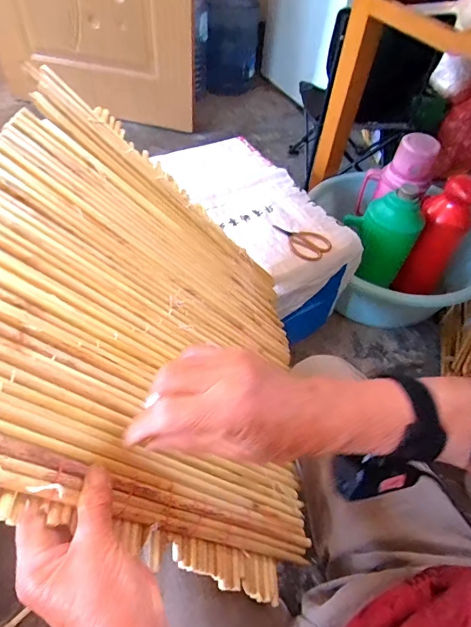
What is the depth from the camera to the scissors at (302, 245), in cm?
82.7
